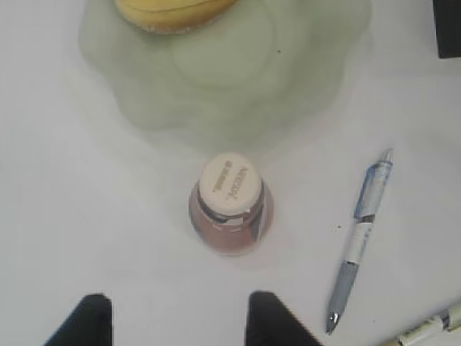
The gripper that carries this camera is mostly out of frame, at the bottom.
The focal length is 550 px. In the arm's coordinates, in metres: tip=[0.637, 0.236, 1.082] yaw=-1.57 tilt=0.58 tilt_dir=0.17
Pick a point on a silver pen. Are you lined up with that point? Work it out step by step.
Silver pen: at (379, 172)
Going straight down, the gripper lands at: (216, 310)
Offset right in the image ≈ 0.124 m
Offset up in the image ≈ 0.104 m
Image right, in the arm's axes = (cos(yaw), sin(yaw)) = (cos(-1.57), sin(-1.57)) = (0.001, -1.000)
Image up, in the arm's axes = (-sin(yaw), cos(yaw)) = (1.000, 0.001)
Move = offset right × image right + offset up × image up = 0.124 × (0.001, -1.000) + 0.104 × (1.000, 0.001) = (0.104, -0.124) m
Goal = tip + move = (0.637, 0.236) + (0.104, -0.124) = (0.741, 0.112) m
Distance to move = √(0.104² + (-0.124)²) = 0.162 m
Lined up (within 0.02 m)? 0.162 ≥ 0.02, so no
